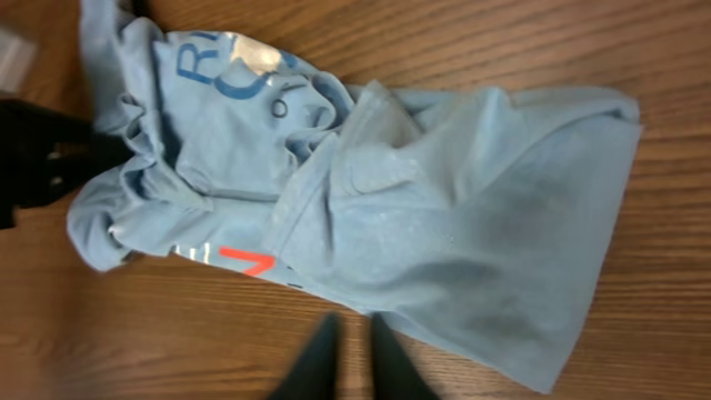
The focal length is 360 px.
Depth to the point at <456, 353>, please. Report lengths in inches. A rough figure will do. 9 inches
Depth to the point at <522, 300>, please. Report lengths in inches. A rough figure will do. 9 inches
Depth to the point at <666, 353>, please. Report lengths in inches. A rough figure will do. 8 inches
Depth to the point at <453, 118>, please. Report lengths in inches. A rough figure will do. 8 inches
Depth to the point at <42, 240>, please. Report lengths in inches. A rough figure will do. 16 inches
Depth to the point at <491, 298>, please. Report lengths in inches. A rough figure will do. 9 inches
